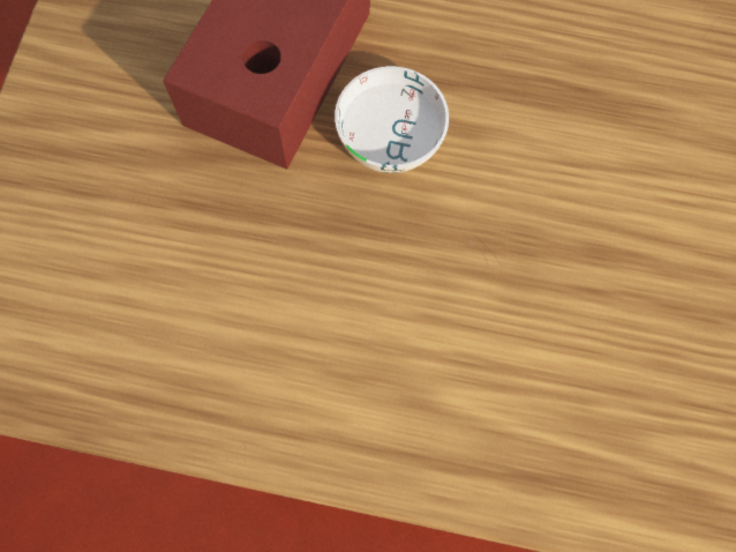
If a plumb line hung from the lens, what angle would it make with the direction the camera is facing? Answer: 18°.
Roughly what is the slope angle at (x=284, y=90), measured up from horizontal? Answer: 0°.
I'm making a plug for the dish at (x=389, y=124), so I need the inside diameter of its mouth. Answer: 0.06 metres.
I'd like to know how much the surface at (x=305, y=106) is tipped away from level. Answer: 90°.
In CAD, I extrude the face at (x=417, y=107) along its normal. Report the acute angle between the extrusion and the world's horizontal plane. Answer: 90°.
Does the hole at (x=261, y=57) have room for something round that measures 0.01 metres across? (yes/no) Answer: Yes.
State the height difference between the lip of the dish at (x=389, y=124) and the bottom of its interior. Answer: 0.01 metres.
